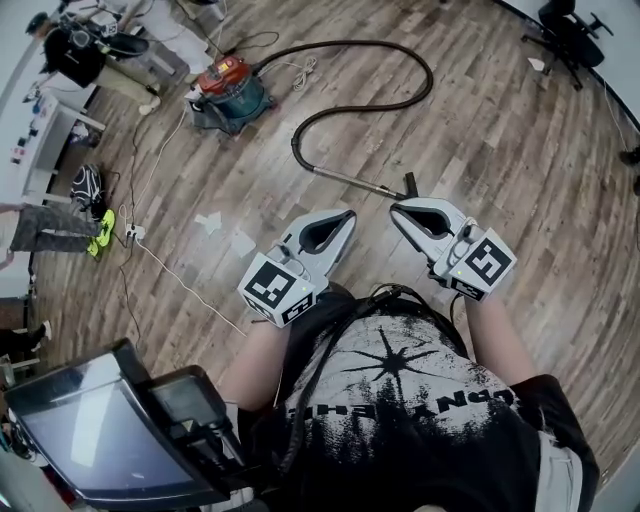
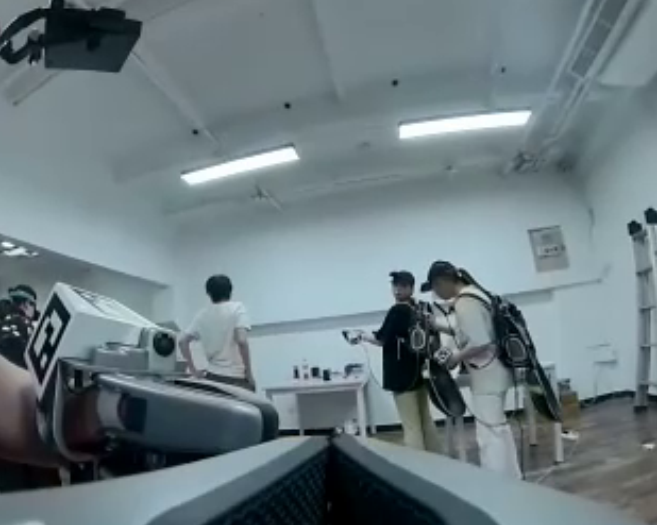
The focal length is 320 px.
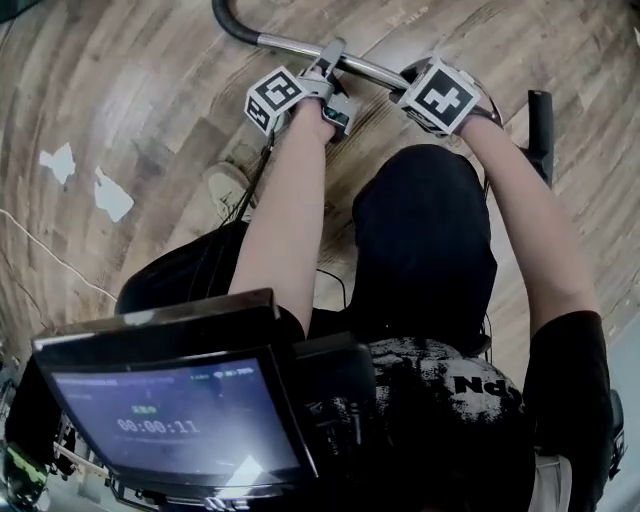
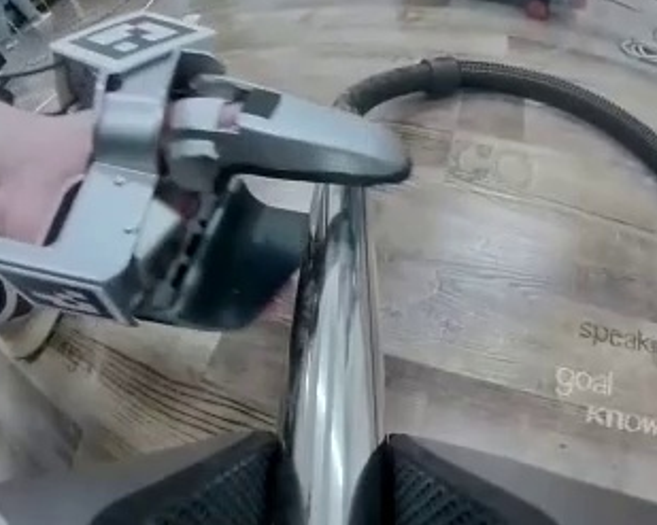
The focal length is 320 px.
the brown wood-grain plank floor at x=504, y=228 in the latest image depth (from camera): 0.31 m.
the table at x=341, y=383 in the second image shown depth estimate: 2.87 m.
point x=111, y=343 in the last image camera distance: 0.34 m.
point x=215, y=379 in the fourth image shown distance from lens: 0.30 m.
